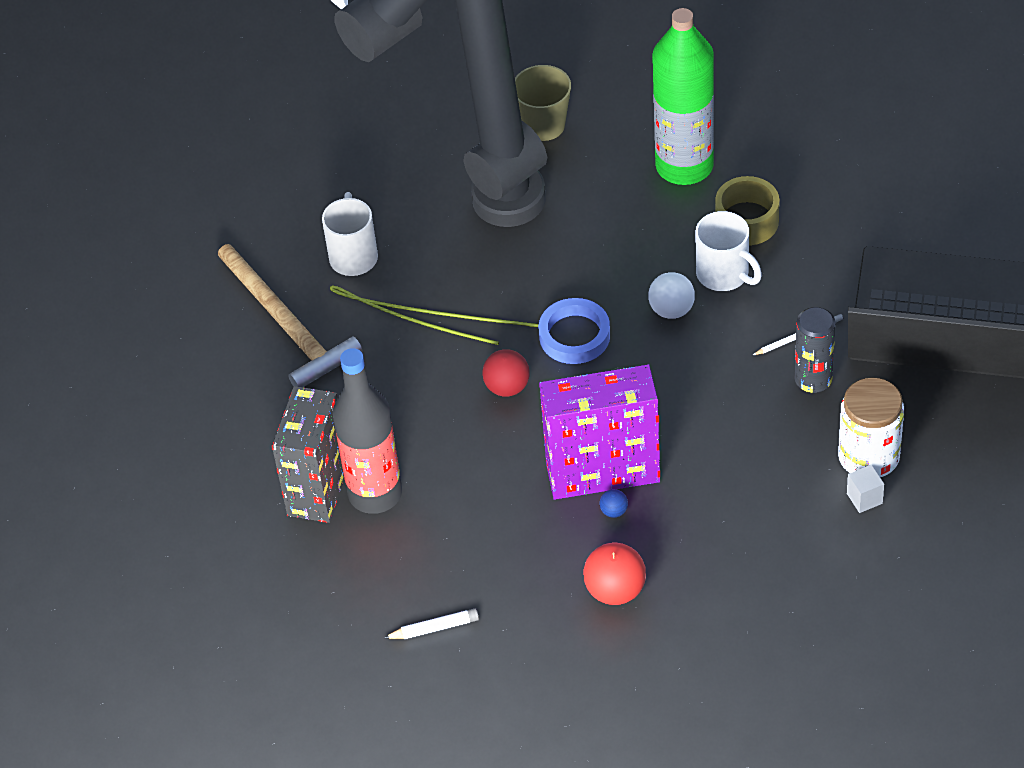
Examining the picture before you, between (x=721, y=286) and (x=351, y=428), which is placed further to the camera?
(x=721, y=286)

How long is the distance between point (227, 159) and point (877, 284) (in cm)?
101.5

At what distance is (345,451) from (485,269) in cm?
47.7

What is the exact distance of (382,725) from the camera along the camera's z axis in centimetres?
351.3

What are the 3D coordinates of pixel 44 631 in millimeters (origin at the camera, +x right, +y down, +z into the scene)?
(-630, 333, 3633)

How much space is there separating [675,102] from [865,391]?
55.8 centimetres

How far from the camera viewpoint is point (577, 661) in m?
3.554

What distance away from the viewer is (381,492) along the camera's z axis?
368.4cm

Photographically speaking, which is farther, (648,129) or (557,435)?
(648,129)

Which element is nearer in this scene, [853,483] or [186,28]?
[853,483]

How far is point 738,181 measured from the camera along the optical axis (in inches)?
156.95

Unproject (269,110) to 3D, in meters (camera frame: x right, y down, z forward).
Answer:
(-0.377, -0.426, 4.199)

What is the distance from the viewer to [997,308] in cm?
385.6

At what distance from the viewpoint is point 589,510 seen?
370.1 centimetres

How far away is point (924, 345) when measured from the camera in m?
3.729

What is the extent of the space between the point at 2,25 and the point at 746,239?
130.9cm

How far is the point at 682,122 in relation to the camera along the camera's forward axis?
3.945m
